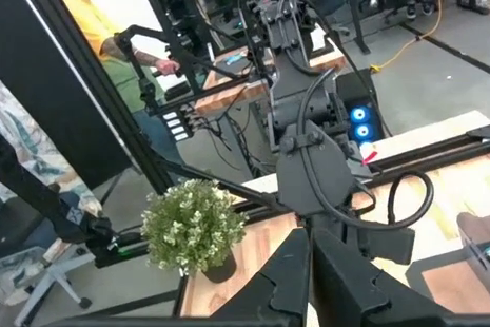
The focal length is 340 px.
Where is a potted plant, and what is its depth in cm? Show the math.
Position in the image: (194, 226)
Endpoints: (143, 215), (241, 238)
Span in the image = √((241 − 143)² + (238 − 215)²) = 101 px
Real span ≈ 17.8 cm
Distance = focal length × real span ÷ span in the image = 340 × 17.8 ÷ 101 = 59.9 cm
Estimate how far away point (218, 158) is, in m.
2.625
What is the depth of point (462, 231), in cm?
52.9
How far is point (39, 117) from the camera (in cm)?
285.3
